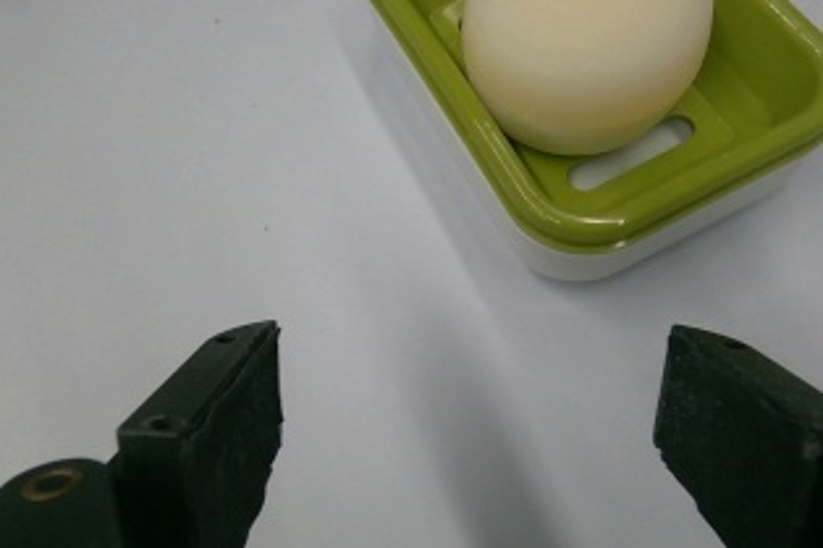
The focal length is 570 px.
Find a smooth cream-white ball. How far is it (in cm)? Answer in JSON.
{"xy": [583, 66], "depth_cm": 14.3}
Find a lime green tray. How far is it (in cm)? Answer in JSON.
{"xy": [758, 108], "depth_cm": 16.4}
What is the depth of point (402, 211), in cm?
18.5
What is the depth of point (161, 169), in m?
0.202
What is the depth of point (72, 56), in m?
0.226
